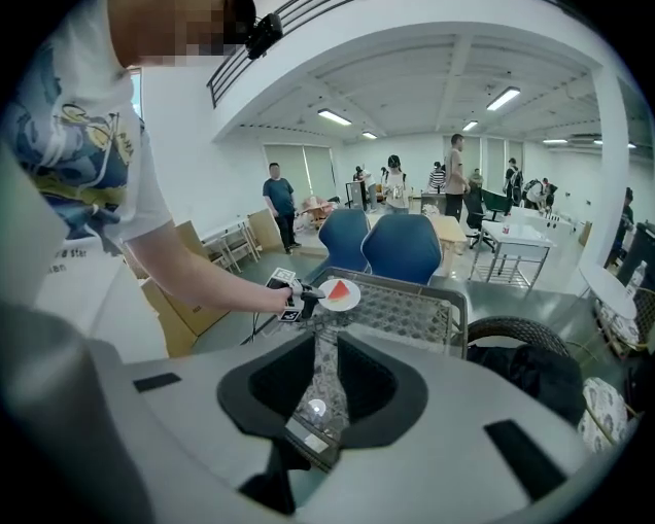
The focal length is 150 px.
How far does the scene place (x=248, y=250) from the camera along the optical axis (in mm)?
2957

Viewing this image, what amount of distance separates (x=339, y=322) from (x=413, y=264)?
54.1cm

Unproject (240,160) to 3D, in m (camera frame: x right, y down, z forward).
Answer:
(-1.802, -2.104, 2.616)

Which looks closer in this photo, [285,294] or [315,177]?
[285,294]

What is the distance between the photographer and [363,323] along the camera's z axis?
1.563 feet

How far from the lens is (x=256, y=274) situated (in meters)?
2.244

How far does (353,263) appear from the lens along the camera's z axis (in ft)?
3.784

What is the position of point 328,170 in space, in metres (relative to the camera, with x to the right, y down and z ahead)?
(0.020, -3.445, 5.324)

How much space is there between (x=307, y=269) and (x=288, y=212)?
4.302 feet

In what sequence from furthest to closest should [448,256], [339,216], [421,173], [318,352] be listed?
[421,173], [448,256], [339,216], [318,352]

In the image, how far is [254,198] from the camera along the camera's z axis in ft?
10.161

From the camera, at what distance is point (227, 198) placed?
8.519 ft

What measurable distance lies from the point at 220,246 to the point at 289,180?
2.789 metres

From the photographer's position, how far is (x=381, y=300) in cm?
54.4

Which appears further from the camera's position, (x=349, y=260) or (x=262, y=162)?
(x=262, y=162)

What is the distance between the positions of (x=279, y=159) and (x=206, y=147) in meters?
1.914

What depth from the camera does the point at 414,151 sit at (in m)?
4.484

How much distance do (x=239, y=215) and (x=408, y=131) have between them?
20.155ft

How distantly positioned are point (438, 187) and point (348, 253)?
3.224m

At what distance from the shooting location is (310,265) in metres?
2.261

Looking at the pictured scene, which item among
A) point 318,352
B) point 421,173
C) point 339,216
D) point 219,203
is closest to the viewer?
point 318,352

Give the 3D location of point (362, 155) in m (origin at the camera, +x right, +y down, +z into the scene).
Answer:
(1.369, -4.200, 5.361)

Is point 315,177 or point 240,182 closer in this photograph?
point 240,182
